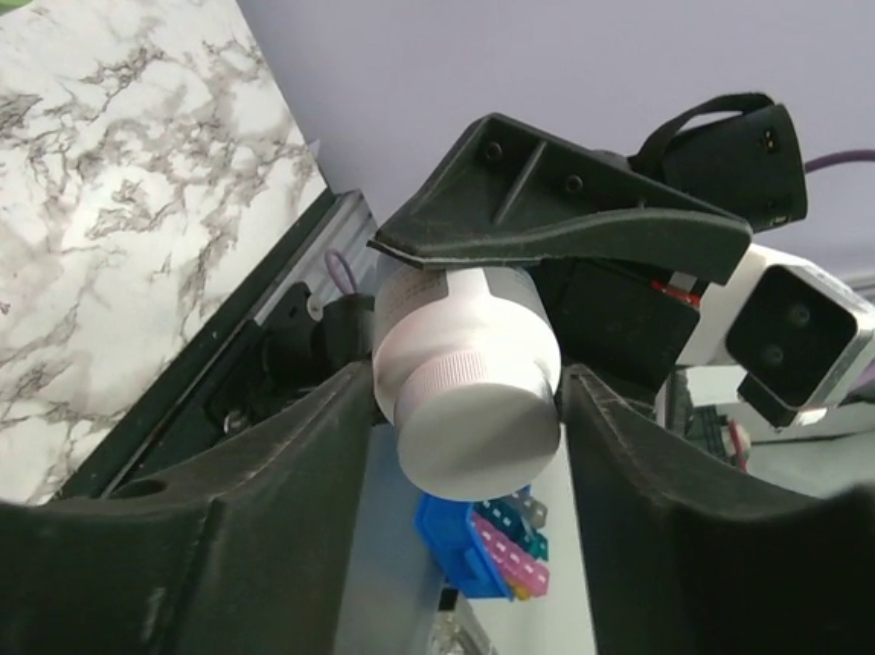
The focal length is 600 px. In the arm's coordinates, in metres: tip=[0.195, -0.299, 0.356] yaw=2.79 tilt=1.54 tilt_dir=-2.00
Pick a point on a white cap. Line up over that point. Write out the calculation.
White cap: pixel (476, 418)
Spot straight below the gripper: (466, 371)
Gap right in the picture ~ -0.007 m
Gap up in the picture ~ -0.015 m
Picture right, in the arm's axes = (cos(yaw), sin(yaw)) = (cos(2.79), sin(2.79)) = (-0.939, 0.344)
Picture up, in the arm's axes = (-sin(yaw), cos(yaw)) = (-0.344, -0.939)
Move = gap right * picture right + gap up * picture up = -0.007 * (-0.939, 0.344) + (-0.015) * (-0.344, -0.939) = (0.012, 0.012) m
Goal = tip + move = (0.195, -0.299) + (0.012, 0.012) = (0.207, -0.287) m
Distance to move = sqrt(0.012**2 + 0.012**2) = 0.017 m
Lined up before the move (within 0.02 m)? 0.017 < 0.02, so yes
